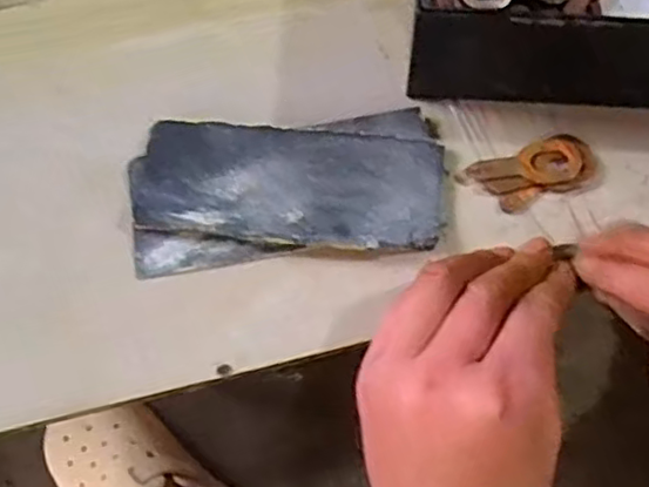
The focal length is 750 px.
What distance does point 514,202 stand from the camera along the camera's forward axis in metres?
0.336

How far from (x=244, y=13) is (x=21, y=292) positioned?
0.560ft

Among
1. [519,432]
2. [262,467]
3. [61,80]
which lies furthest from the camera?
[262,467]

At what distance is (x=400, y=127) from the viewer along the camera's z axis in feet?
1.139

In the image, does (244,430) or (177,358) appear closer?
(177,358)

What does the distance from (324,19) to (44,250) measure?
17.3cm

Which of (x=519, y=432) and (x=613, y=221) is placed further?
(x=613, y=221)

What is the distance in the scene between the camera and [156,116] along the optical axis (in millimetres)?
353

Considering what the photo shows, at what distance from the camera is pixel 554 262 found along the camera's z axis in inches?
12.65

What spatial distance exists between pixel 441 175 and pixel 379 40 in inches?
3.06

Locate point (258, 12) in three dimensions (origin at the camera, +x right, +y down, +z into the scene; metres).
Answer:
(-0.033, -0.115, 0.375)

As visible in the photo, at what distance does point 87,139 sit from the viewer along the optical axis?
35.0 cm

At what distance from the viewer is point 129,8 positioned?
376 millimetres

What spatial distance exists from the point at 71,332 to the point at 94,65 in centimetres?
13.1

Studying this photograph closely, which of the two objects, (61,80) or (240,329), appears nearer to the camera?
(240,329)

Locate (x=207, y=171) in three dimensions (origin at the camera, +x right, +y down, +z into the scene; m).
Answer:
(-0.053, -0.032, 0.341)

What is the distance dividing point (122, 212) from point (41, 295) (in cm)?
5.0

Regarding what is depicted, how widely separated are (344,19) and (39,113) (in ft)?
0.503

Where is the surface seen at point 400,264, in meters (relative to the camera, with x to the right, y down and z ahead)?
(0.033, 0.009, 0.330)

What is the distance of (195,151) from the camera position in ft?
1.134

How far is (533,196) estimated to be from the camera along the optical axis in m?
0.336

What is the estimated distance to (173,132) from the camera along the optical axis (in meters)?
0.350

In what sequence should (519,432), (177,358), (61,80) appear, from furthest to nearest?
(61,80) > (177,358) > (519,432)
